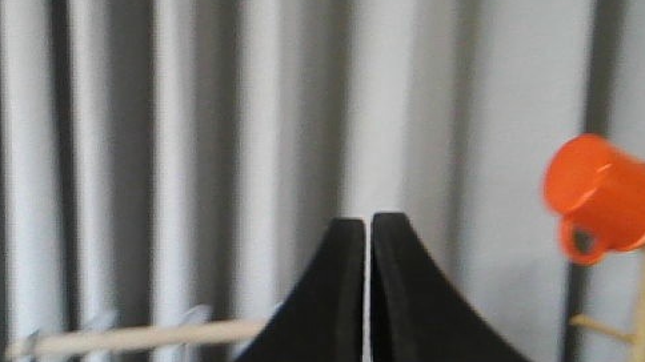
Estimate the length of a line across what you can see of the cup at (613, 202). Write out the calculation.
Actual size ≈ 9.2 cm
Edges: (589, 135), (630, 249)
Apparent size = √((630 − 589)² + (249 − 135)²) = 121 px
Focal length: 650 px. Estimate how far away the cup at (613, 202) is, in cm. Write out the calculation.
Depth = focal length × actual size / apparent size = 650 × 9.2 / 121 = 49.4 cm
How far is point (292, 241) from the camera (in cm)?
62.7
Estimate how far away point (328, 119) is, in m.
0.645
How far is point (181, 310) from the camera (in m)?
0.605
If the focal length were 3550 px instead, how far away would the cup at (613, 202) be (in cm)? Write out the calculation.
Depth = focal length × actual size / apparent size = 3550 × 9.2 / 121 = 269.9 cm
